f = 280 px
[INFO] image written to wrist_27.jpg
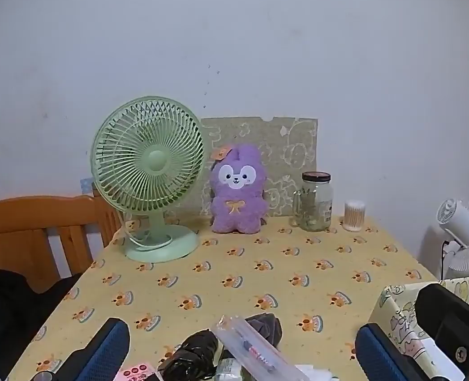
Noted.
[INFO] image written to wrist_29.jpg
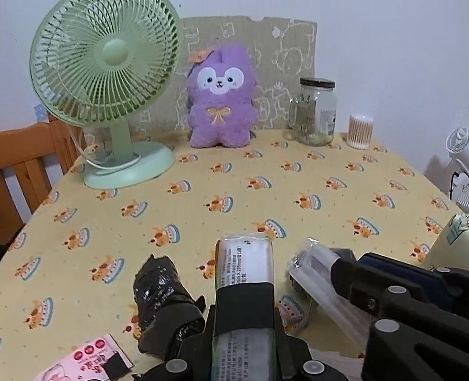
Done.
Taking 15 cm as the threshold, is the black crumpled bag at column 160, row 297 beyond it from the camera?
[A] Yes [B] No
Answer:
[A]
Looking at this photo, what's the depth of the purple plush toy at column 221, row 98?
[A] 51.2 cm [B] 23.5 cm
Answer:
[A]
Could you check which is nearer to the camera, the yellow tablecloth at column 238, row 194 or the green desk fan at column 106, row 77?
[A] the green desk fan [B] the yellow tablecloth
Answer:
[A]
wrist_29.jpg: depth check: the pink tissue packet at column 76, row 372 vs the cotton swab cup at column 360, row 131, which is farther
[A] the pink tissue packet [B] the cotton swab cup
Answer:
[B]
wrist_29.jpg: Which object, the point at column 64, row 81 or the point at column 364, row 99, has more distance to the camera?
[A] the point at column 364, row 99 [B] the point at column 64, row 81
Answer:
[A]
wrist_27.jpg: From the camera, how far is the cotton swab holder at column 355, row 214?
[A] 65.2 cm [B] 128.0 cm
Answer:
[A]
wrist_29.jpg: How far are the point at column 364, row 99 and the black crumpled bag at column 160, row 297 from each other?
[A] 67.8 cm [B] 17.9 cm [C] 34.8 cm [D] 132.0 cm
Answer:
[A]
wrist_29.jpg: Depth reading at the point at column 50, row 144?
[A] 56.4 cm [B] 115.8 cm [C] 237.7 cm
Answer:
[A]
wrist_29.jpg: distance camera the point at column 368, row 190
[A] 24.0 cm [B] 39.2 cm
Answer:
[B]
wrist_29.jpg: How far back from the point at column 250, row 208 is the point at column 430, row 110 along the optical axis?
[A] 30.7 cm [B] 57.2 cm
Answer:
[A]
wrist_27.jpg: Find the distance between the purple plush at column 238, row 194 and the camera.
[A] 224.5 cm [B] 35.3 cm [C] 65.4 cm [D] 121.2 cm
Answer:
[C]
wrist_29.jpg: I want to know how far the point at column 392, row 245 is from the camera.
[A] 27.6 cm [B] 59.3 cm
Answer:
[A]
